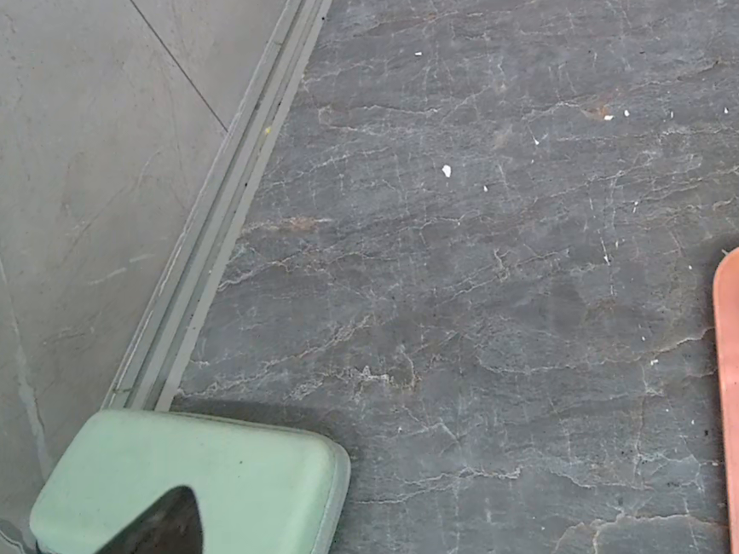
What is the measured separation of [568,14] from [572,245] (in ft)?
0.688

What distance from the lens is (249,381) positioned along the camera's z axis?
1.330 feet

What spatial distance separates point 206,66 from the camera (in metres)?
0.525

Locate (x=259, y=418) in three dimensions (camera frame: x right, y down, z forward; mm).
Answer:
(-63, 79, 394)

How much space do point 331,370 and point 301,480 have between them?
0.264 ft

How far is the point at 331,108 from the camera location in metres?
0.480

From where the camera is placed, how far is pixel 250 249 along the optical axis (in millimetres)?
447

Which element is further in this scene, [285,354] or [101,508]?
[285,354]

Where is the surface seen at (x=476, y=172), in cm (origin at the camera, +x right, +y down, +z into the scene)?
(8.2, -7.4, 41.6)

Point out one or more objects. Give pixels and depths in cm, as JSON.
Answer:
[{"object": "pale green case", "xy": [251, 497], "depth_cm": 32.6}]

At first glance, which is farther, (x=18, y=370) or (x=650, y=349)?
(x=18, y=370)

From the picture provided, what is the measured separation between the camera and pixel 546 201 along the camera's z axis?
38.9 cm

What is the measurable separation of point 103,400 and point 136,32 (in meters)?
0.257

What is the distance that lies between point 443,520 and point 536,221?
0.605 feet

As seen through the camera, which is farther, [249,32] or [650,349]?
[249,32]

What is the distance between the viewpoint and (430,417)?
359mm

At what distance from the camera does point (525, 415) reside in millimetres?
341

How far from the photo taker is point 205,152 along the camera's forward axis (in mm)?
544
